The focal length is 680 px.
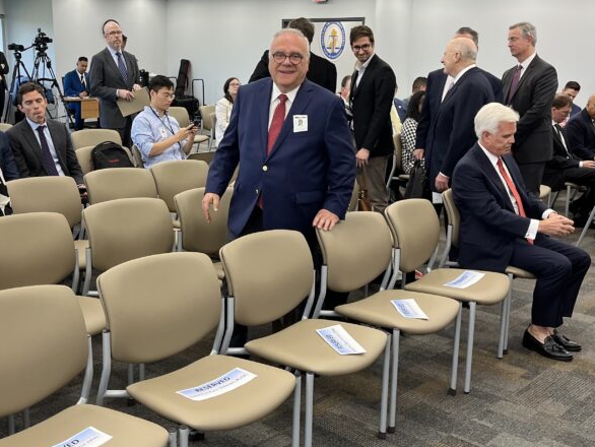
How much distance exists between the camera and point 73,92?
40.8 ft

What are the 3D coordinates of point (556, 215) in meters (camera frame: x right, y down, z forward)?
(1.45, -0.04, 3.89)

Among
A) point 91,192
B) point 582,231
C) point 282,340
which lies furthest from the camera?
point 582,231

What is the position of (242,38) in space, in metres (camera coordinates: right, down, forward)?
(-1.38, -4.59, 16.65)

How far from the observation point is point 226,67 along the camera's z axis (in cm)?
1707

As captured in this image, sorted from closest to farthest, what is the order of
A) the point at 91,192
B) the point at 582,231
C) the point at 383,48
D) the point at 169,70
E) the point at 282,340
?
the point at 282,340, the point at 91,192, the point at 582,231, the point at 383,48, the point at 169,70

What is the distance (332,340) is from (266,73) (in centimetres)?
261

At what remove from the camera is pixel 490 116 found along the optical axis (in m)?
3.69

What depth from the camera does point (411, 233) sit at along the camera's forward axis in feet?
11.8

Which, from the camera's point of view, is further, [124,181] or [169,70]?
[169,70]

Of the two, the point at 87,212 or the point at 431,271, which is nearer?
the point at 87,212

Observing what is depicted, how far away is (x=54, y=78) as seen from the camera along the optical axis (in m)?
13.0

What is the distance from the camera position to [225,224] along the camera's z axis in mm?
3852

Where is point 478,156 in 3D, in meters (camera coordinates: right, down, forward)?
(0.99, -0.37, 3.78)

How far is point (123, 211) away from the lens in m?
3.35

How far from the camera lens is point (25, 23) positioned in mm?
14761

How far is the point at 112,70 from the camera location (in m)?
5.95

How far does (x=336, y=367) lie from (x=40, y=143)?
2.87 m

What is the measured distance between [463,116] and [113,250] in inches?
95.5

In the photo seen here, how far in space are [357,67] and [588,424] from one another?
2.90 metres

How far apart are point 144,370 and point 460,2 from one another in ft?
36.8

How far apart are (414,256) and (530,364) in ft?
2.97
